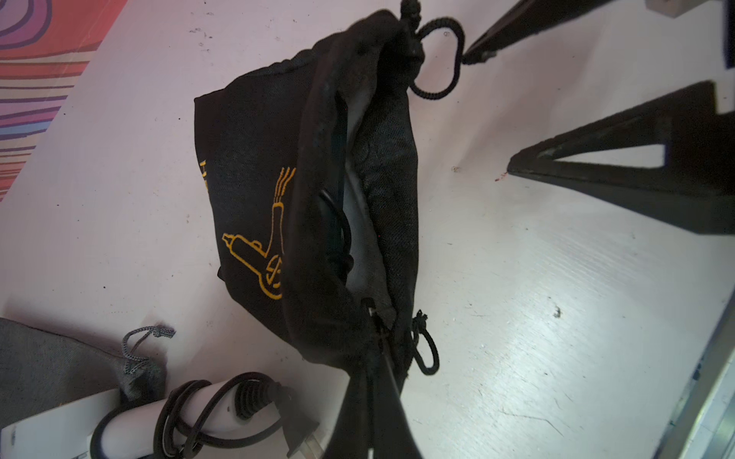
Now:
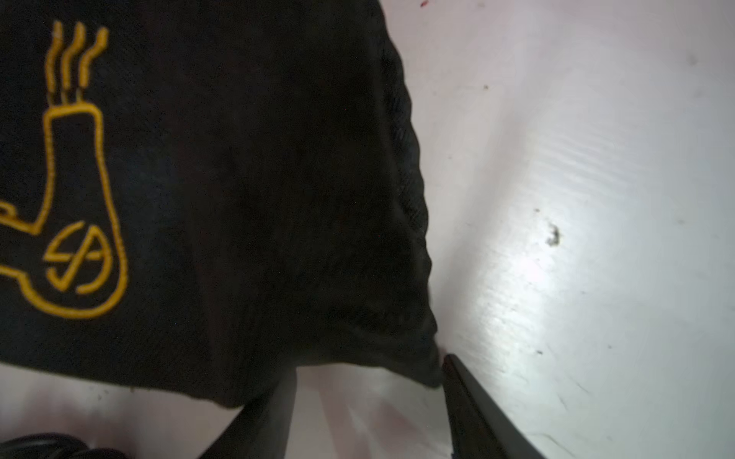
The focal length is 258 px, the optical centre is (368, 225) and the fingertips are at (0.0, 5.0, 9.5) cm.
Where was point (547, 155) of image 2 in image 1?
[557, 270]
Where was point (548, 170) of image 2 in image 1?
[557, 277]
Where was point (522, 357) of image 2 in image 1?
[536, 374]
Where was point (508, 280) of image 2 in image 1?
[531, 332]
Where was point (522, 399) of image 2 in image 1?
[534, 398]
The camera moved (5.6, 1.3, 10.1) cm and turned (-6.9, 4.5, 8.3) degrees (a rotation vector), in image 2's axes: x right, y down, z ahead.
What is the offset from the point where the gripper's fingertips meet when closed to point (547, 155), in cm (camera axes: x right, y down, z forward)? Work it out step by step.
In image 1: (557, 270)
Lens distortion: small, but non-square pixels can throw off triangulation
Estimated depth: about 9.5 cm
Right of the camera: about 6.6 cm
Down from the camera: about -2.4 cm
Offset = (right, down, depth) - fingertips = (6.6, -2.4, 9.5) - (0.0, 5.0, 9.5) = (6.6, -7.4, 0.0) cm
Between the fingers? no
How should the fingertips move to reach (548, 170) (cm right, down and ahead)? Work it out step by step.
In image 1: (557, 277)
Lens distortion: small, but non-square pixels can throw off triangulation
Estimated depth: about 9.4 cm
Right of the camera = (x - centre x) * depth / focal length = (548 - 368) * 9.4 / 258 = 6.6 cm
Down from the camera = (y - centre y) * depth / focal length = (170 - 225) * 9.4 / 258 = -2.0 cm
Offset = (right, down, depth) - fingertips = (6.6, -2.0, 9.4) - (0.0, 5.0, 9.5) = (6.6, -7.0, -0.1) cm
Between the fingers? no
